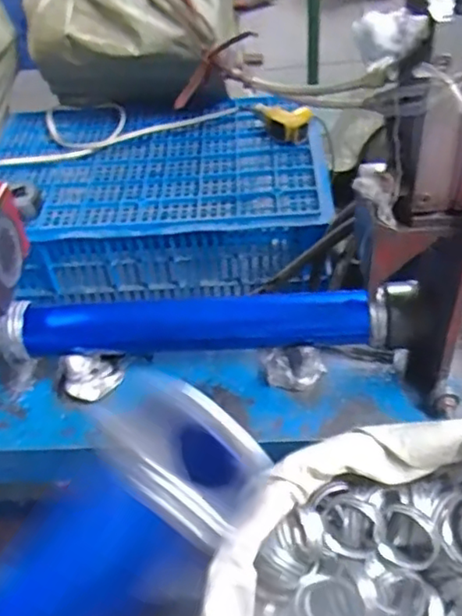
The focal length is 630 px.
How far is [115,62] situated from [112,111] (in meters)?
0.137

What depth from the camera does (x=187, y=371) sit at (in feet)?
2.101

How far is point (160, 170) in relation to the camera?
111.5 centimetres

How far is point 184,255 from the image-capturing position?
1042mm

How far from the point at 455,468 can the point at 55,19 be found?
94.0 cm

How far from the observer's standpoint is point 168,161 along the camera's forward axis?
44.55 inches

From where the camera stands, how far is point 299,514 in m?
0.545

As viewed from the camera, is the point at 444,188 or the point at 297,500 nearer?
the point at 444,188

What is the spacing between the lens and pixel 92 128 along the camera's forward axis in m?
1.213

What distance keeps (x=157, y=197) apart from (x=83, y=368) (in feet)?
1.694

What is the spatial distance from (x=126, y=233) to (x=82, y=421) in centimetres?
45.0

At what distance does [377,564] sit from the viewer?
1.817ft

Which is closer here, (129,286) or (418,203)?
(418,203)

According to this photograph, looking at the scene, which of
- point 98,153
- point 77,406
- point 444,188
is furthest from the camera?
point 98,153

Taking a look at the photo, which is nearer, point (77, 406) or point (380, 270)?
point (380, 270)

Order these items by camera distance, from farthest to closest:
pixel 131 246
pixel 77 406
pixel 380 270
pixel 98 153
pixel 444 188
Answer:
1. pixel 98 153
2. pixel 131 246
3. pixel 77 406
4. pixel 380 270
5. pixel 444 188

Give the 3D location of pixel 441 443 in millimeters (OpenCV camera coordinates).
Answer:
(177, 113, 518)

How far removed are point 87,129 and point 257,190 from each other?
0.384 metres

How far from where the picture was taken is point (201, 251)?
3.393 ft

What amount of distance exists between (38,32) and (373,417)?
87.2 centimetres

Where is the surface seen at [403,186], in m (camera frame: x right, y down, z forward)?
(0.123, -0.087, 0.442)

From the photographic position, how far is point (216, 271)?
1.067 metres

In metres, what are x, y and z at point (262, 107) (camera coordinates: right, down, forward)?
(0.058, -0.368, 1.151)
